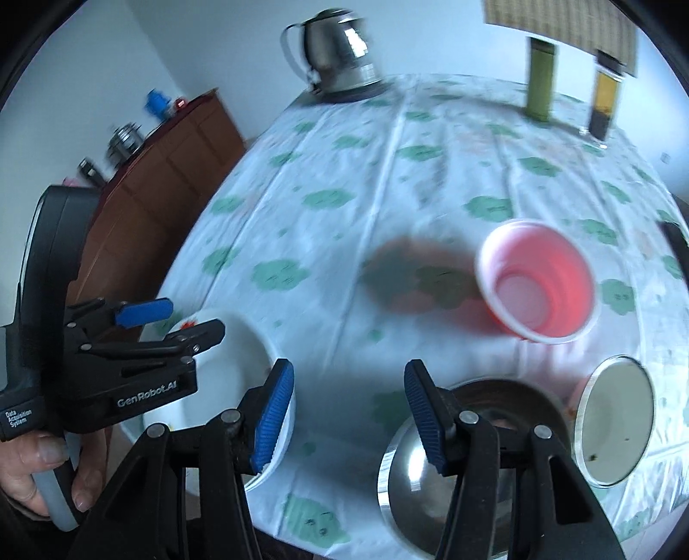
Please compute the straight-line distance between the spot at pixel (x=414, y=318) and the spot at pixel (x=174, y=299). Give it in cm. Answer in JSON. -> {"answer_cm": 32.1}
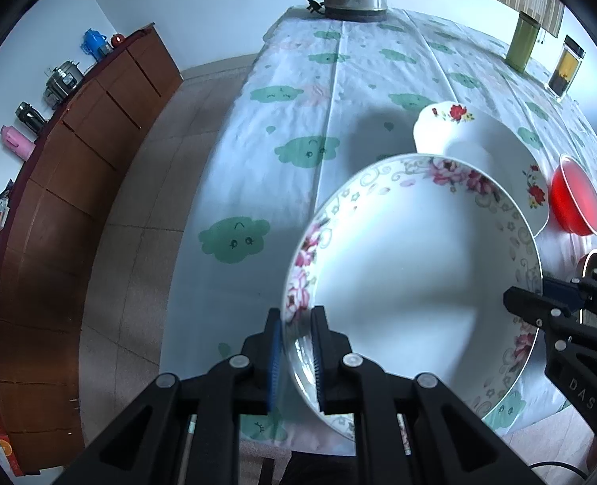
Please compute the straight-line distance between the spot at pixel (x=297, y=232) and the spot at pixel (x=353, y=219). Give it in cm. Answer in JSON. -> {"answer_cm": 8.4}
